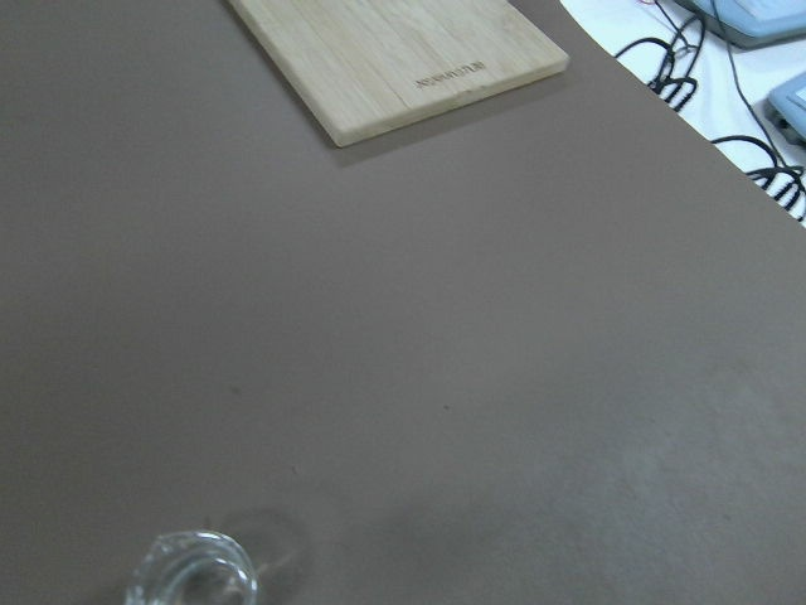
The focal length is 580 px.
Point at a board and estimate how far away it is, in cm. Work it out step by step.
Pixel: (375, 66)
Opposite edges: (283, 73), (554, 73)
Apparent span = 554 - 283 = 271 px
Physical span ≈ 24.2 cm
Depth = focal length × physical span / apparent span = 580 × 24.2 / 271 = 51.8 cm
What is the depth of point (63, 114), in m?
0.445
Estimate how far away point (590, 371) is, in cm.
37.8
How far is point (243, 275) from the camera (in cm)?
38.6
